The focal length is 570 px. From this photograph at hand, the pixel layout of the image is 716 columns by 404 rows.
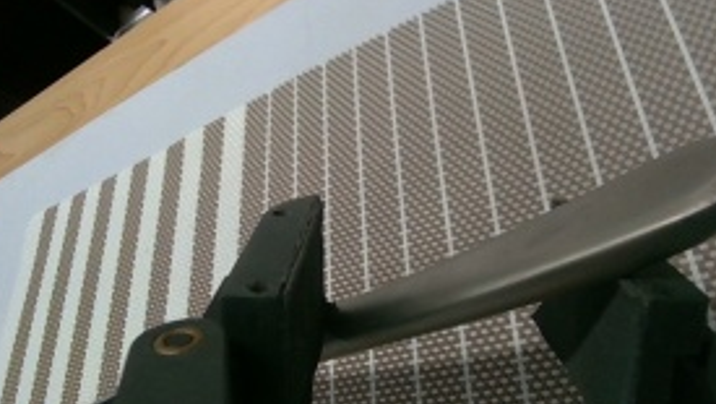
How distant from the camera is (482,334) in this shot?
0.424 feet

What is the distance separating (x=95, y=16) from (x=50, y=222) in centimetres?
182.8

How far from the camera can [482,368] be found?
4.96 inches

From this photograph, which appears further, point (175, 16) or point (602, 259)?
point (175, 16)

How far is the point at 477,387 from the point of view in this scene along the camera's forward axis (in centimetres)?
12.5

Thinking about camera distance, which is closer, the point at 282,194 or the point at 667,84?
the point at 667,84

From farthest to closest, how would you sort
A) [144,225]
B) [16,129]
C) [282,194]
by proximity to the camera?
[16,129] > [144,225] > [282,194]

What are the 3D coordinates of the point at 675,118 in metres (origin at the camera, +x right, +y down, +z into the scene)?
(0.071, -0.019, 0.122)

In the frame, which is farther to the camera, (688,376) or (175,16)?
(175,16)

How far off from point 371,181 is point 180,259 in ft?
0.27

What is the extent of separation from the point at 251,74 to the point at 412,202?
0.10m

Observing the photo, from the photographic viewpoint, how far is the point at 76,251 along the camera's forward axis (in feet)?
0.83

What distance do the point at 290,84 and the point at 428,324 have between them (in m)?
0.14

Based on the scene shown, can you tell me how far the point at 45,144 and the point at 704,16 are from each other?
0.38 m

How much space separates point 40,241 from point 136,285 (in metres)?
0.09

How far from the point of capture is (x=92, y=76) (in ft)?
1.22

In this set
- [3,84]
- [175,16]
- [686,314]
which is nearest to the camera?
[686,314]

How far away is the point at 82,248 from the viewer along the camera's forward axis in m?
0.25

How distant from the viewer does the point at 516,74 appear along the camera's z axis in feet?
0.50

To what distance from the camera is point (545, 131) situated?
140 mm

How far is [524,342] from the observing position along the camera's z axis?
12.3 cm

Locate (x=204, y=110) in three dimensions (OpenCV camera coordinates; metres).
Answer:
(-0.063, -0.037, 0.237)

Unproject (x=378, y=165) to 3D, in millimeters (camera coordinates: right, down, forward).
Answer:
(6, -11, 168)
